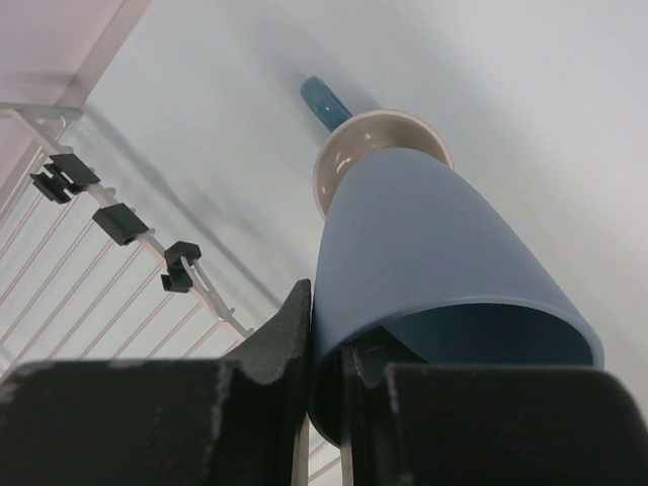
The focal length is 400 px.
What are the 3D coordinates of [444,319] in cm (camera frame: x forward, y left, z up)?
(15.5, -4.6, -2.9)

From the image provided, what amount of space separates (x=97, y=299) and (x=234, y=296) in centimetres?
15.0

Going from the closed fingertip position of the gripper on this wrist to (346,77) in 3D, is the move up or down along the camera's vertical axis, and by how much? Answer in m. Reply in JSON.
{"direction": "up", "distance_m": 0.149}

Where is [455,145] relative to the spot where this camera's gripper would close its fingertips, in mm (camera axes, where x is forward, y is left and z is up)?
(162, -101, 96)

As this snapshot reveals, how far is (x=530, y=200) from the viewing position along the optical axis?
1.024 feet

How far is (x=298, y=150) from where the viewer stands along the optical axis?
33.4cm

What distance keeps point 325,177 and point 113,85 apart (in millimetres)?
235

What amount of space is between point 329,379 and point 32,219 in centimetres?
42.8

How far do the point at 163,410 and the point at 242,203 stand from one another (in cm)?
33.4

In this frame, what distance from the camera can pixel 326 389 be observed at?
0.11 meters

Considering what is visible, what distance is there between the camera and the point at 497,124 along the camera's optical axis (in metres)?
0.30

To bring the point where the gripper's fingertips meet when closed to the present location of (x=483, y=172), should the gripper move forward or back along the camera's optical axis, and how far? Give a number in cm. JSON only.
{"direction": "forward", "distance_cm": 16.3}

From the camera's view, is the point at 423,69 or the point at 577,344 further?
the point at 423,69

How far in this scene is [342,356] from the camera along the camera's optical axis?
8.4cm

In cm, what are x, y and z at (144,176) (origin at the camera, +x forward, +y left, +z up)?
(36.5, 17.1, 6.4)

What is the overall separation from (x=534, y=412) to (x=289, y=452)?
4.9 cm

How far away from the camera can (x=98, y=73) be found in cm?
34.7

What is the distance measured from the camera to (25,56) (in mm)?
306

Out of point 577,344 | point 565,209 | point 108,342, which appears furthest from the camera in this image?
point 108,342

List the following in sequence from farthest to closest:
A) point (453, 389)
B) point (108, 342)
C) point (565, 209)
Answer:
point (108, 342) → point (565, 209) → point (453, 389)

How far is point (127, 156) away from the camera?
36.3 cm

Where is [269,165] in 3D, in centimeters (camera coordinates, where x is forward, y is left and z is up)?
(34.2, 5.1, 6.9)

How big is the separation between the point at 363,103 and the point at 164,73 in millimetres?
174

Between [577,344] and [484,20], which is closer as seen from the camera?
[577,344]

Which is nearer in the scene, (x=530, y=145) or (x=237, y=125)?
(x=530, y=145)

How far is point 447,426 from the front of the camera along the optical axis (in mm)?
31

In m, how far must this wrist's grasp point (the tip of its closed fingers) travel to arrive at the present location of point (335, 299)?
0.04
